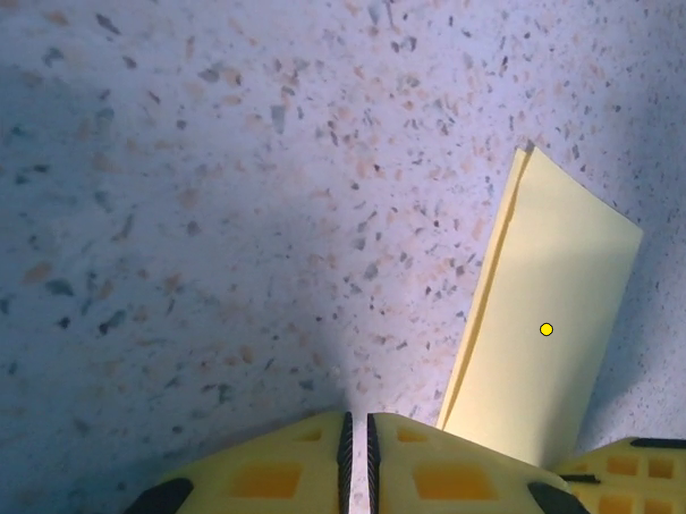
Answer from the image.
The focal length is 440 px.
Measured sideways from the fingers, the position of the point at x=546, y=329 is six centimetres right.
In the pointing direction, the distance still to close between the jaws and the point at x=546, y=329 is five centimetres.
